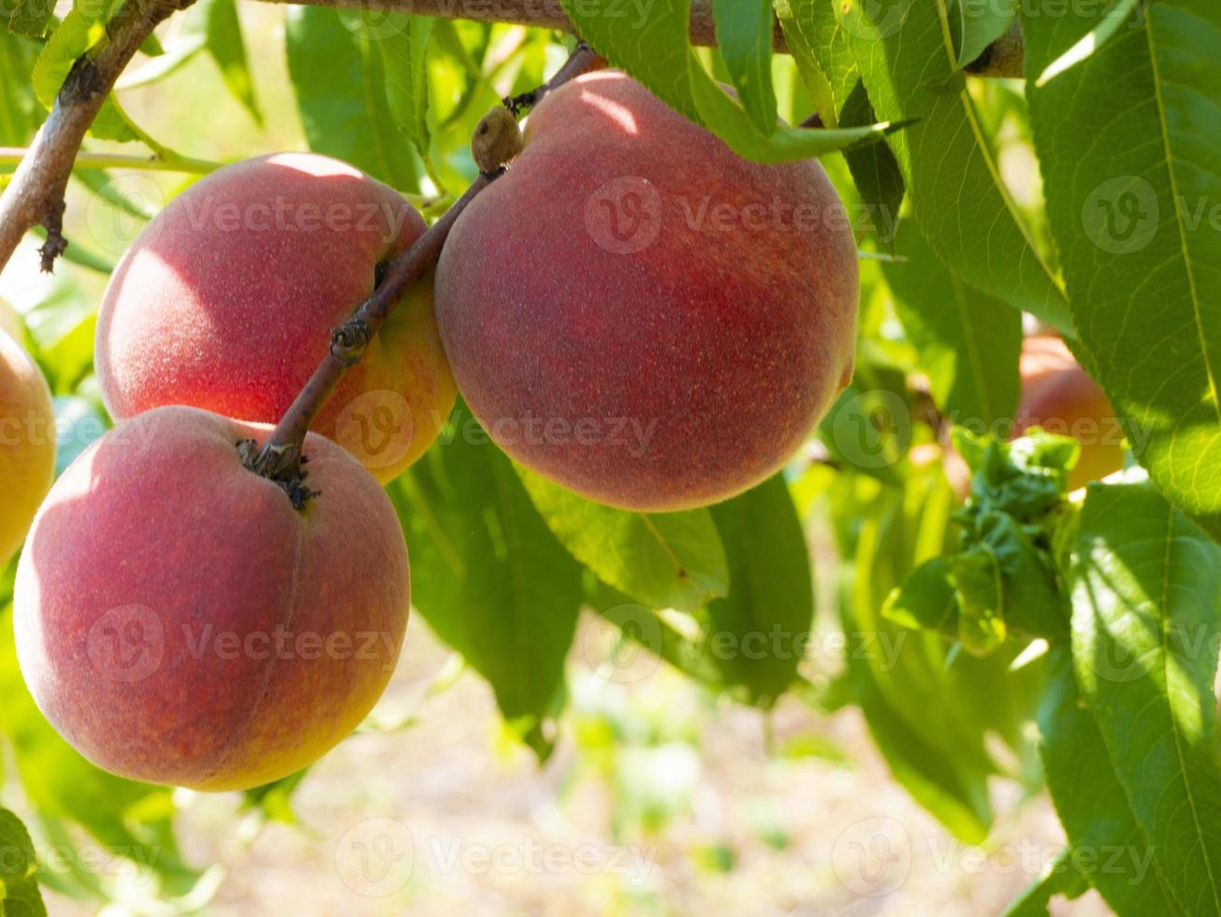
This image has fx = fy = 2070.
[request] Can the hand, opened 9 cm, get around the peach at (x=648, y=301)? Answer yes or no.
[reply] yes
